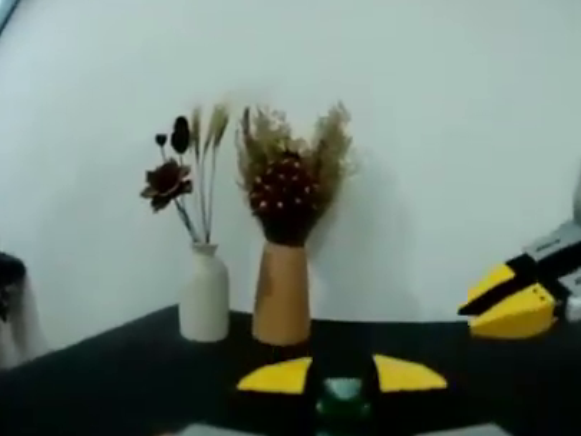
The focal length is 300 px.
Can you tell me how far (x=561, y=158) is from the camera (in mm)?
451

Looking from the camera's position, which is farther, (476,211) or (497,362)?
(476,211)

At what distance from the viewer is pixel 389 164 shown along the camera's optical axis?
520 millimetres

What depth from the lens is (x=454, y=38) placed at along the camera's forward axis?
1.644 feet

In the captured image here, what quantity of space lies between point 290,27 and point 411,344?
0.65m

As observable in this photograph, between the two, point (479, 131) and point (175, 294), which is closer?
point (479, 131)

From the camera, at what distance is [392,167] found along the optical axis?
0.52 meters

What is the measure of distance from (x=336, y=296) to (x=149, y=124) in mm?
544

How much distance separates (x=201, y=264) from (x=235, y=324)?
0.443ft

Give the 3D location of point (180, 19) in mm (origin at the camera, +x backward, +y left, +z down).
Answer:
(-623, 312, -503)

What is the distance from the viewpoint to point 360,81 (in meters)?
0.53

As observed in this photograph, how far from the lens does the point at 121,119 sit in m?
0.63

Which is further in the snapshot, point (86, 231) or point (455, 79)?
point (86, 231)

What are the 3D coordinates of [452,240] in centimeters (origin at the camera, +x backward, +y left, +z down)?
(-49.5, -29.5, 4.2)

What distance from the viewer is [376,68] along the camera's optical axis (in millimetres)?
530

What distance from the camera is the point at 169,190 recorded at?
0.34 m

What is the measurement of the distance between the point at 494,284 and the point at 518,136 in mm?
501
